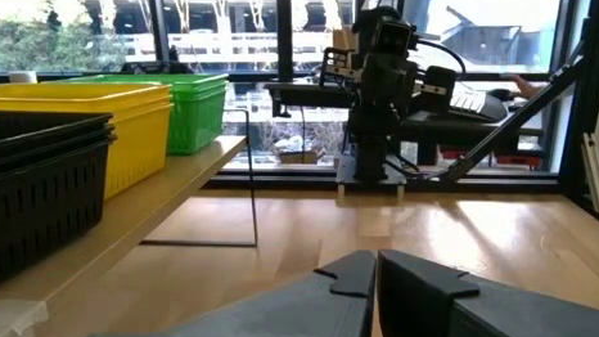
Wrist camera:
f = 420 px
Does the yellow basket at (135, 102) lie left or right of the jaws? Left
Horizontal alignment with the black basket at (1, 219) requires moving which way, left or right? Left
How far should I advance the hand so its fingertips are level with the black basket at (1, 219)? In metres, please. About 0.073 m
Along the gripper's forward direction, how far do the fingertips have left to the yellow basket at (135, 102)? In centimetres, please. About 20.7 cm
